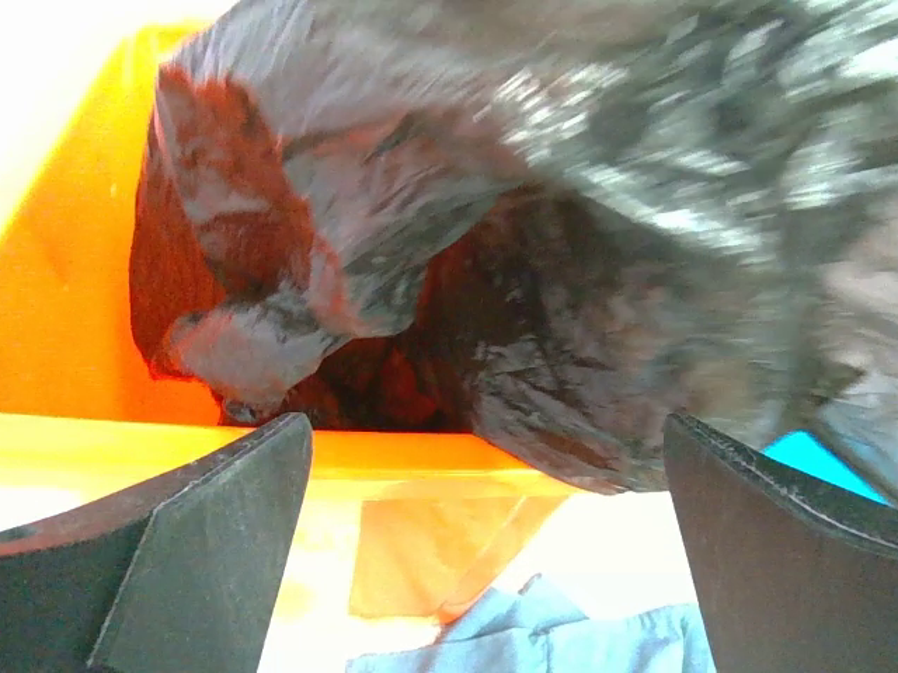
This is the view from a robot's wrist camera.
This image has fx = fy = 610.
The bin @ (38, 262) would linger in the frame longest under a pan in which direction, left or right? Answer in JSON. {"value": "left"}
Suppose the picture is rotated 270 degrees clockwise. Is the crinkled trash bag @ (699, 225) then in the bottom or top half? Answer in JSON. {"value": "top"}
